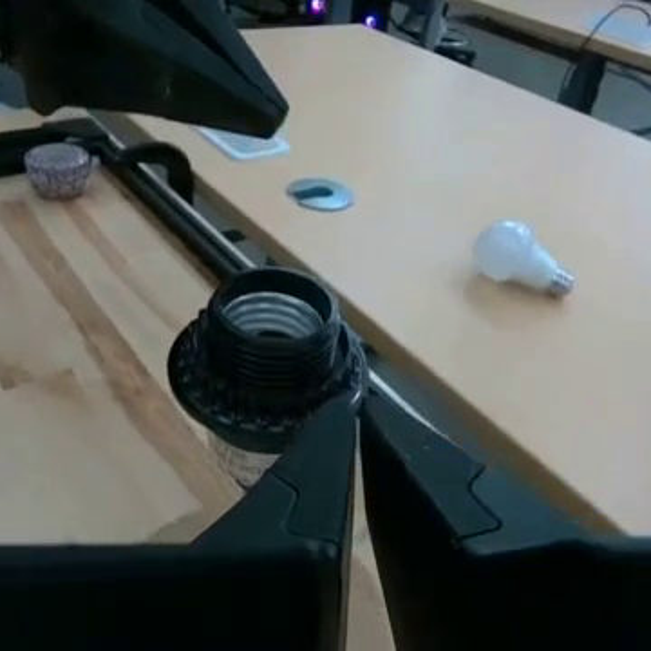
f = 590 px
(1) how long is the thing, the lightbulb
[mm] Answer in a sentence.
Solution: It measures roughly 78 mm.
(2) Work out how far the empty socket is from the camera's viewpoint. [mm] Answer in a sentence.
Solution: It's about 143 mm away.
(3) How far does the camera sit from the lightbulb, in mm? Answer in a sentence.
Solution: The camera is 549 mm from the lightbulb.
